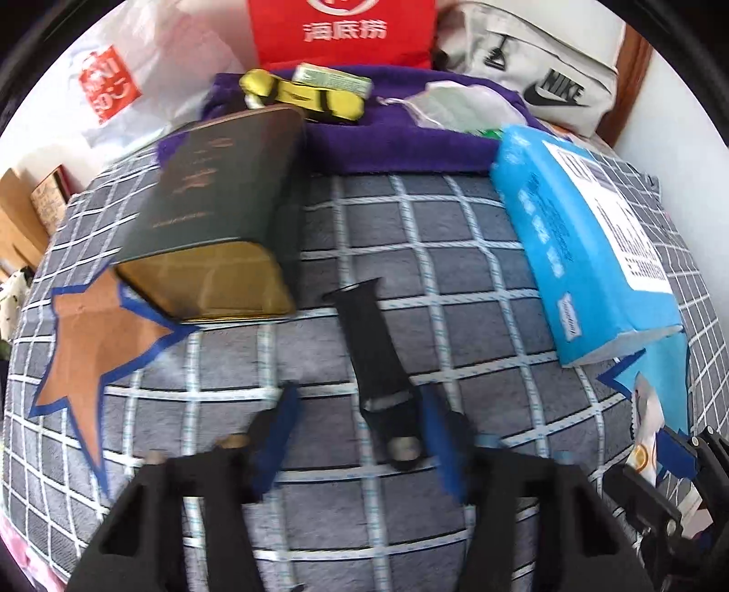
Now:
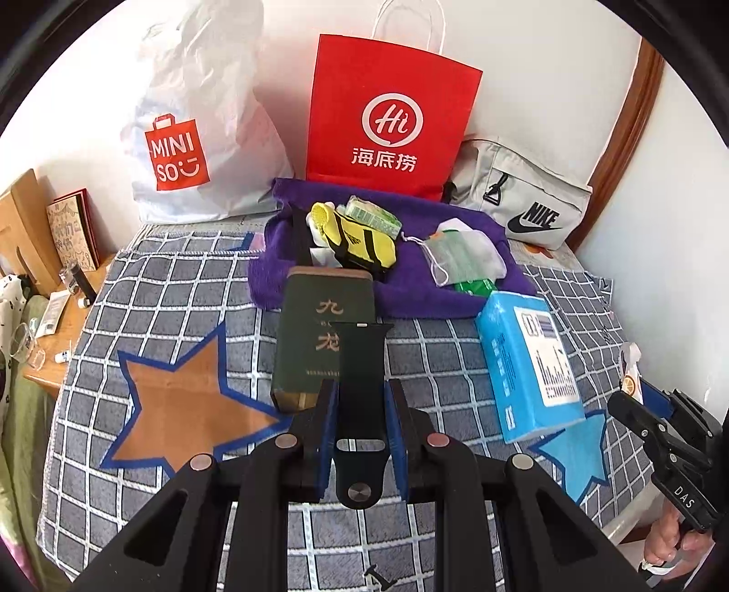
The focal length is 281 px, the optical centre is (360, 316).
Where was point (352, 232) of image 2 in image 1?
[299, 93]
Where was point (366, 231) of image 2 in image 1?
[319, 91]
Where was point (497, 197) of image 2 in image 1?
[501, 62]
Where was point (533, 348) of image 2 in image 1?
[589, 194]
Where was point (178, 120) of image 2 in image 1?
[100, 52]
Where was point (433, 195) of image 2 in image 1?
[419, 64]
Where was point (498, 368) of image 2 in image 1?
[536, 233]
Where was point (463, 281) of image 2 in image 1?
[465, 131]
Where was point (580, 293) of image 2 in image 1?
[627, 182]
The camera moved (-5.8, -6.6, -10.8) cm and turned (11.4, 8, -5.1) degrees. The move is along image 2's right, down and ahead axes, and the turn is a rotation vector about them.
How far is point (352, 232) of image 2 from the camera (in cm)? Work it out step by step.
Same point in image 1: (299, 93)
Lens distortion: too large to triangulate
Depth ≈ 32.6 cm
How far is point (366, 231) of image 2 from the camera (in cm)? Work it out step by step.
Same point in image 1: (319, 91)
Lens distortion: too large to triangulate
Depth ≈ 33.8 cm
